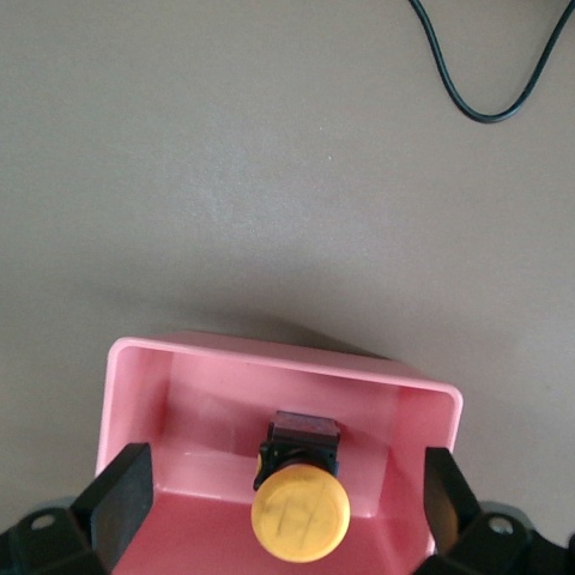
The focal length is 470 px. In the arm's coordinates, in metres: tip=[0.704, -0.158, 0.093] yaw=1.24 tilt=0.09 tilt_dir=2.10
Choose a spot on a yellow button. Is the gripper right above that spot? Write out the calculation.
Yellow button: pixel (300, 512)
Where the gripper would land: (292, 387)
Gap right in the picture ≈ 0.003 m
Gap up in the picture ≈ -0.028 m
Picture right, in the arm's axes = (cos(yaw), sin(yaw)) = (cos(1.24), sin(1.24)) = (0.325, 0.946)
Picture up, in the arm's axes = (-sin(yaw), cos(yaw)) = (-0.946, 0.325)
Move = gap right · picture right + gap up · picture up = 0.003 · (0.325, 0.946) + (-0.028) · (-0.946, 0.325) = (0.027, -0.006) m
Target = tip + move = (0.704, -0.158) + (0.027, -0.006) = (0.731, -0.164) m
Distance to move = √(0.027² + (-0.006)²) = 0.028 m
Lined up (within 0.02 m)? 0.028 ≥ 0.02, so no
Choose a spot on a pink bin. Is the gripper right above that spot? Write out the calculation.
Pink bin: pixel (193, 394)
Where the gripper would land: (292, 387)
Gap right in the picture ≈ -0.054 m
Gap up in the picture ≈ -0.003 m
Picture right, in the arm's axes = (cos(yaw), sin(yaw)) = (cos(1.24), sin(1.24)) = (0.325, 0.946)
Picture up, in the arm's axes = (-sin(yaw), cos(yaw)) = (-0.946, 0.325)
Move = gap right · picture right + gap up · picture up = -0.054 · (0.325, 0.946) + (-0.003) · (-0.946, 0.325) = (-0.015, -0.052) m
Target = tip + move = (0.704, -0.158) + (-0.015, -0.052) = (0.689, -0.210) m
Distance to move = √((-0.015)² + (-0.052)²) = 0.054 m
Lined up (within 0.02 m)? 0.054 ≥ 0.02, so no
